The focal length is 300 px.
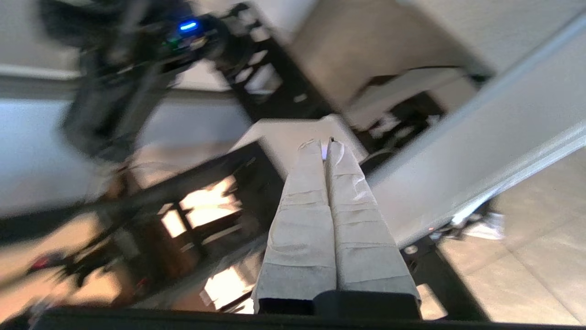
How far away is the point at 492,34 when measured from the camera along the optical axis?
0.32 meters

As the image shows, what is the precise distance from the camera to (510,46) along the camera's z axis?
31.1cm

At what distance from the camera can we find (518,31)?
30.4 centimetres
